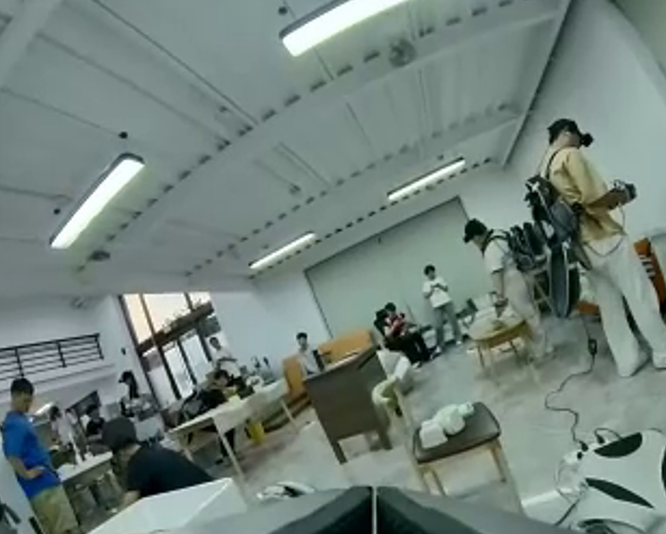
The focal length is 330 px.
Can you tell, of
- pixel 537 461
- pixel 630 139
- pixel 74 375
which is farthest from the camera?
pixel 74 375

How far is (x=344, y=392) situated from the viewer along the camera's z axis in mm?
2324

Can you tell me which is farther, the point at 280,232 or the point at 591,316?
the point at 280,232

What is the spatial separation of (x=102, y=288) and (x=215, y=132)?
8.324 ft

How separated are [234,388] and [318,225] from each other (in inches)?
97.57

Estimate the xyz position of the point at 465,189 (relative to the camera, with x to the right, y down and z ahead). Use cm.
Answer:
(200.0, -123.9, 475.8)

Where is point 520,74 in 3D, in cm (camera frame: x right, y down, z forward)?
(208.9, -233.8, 327.0)

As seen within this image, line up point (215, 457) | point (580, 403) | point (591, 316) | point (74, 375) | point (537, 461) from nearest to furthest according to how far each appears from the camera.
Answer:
point (537, 461) < point (580, 403) < point (591, 316) < point (215, 457) < point (74, 375)

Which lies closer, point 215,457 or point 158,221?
point 158,221

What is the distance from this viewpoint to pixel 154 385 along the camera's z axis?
15.505 ft

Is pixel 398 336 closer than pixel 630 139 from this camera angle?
No

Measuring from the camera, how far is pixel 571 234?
5.321 feet

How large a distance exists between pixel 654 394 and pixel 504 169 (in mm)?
4280

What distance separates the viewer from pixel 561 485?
3.141 ft

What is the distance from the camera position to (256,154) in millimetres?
2878

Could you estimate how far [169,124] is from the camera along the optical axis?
2.405 meters

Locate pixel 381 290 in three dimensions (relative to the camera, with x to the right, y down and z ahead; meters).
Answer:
(0.701, 0.337, 4.677)

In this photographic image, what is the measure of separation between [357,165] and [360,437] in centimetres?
332.2

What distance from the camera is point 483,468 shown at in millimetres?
1397

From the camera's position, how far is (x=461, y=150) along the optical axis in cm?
449.9

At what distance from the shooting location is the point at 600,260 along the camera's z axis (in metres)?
1.535

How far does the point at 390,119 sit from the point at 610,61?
2.239 meters

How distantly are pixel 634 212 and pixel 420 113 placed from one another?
2519 millimetres
